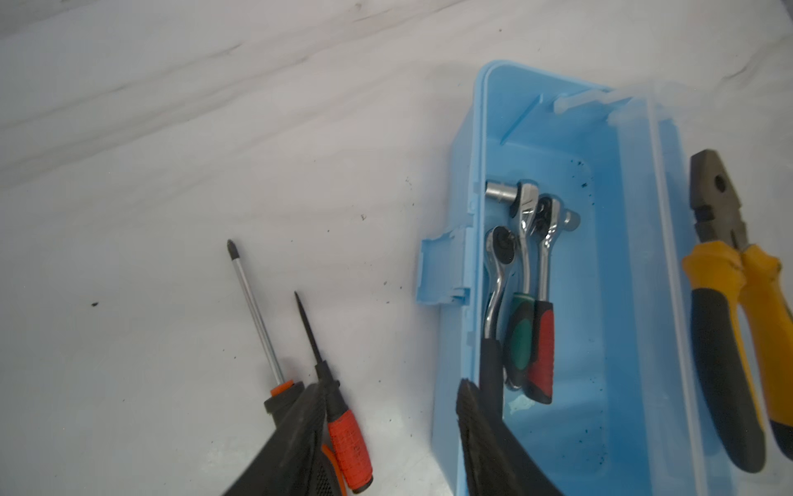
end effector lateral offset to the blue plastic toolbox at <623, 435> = Right 0.173 m.
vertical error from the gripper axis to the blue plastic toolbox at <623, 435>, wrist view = Down 0.125 m.
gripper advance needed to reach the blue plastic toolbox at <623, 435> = 0.060 m.
